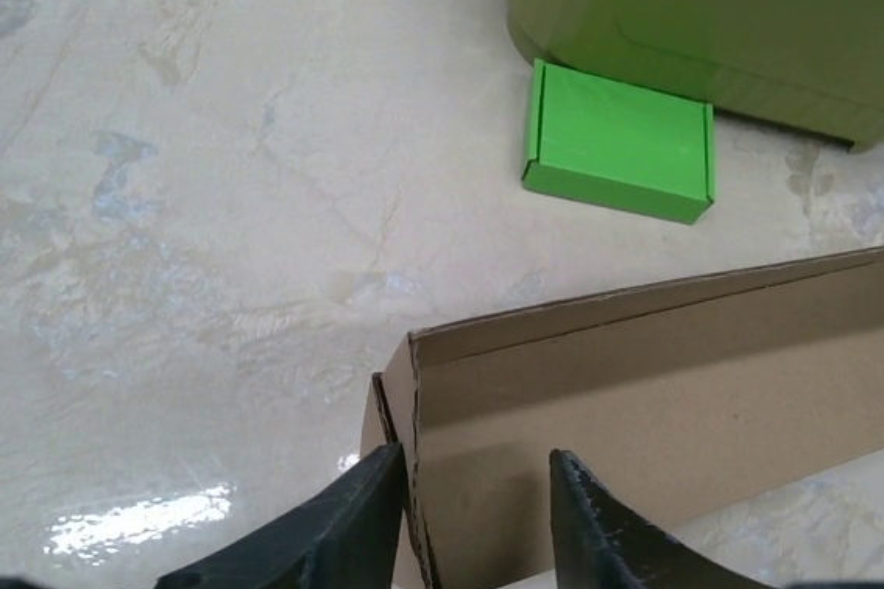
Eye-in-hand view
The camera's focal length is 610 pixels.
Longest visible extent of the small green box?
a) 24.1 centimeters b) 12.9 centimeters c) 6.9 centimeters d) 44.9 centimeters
b
